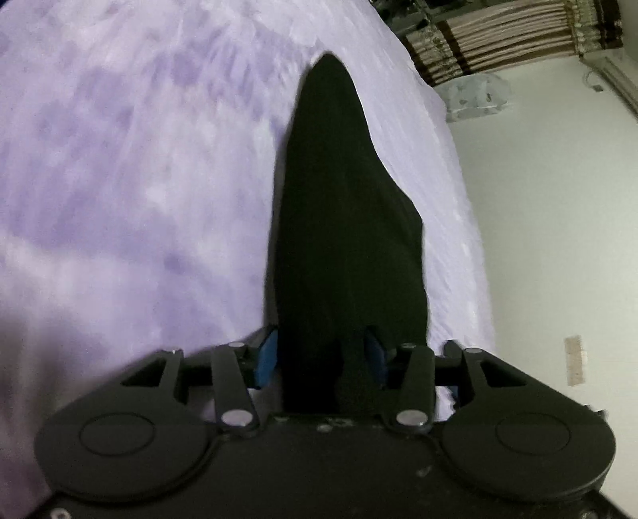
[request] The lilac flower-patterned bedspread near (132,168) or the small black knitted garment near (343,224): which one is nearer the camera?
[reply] The lilac flower-patterned bedspread
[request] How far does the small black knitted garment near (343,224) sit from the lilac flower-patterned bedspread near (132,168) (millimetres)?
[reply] 150 mm
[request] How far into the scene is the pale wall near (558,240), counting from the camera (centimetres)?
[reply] 134.2 cm
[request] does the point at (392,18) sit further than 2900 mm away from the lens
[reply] No
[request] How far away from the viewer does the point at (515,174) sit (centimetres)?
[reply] 158.9 cm
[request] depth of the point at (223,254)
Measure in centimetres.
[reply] 15.6 cm
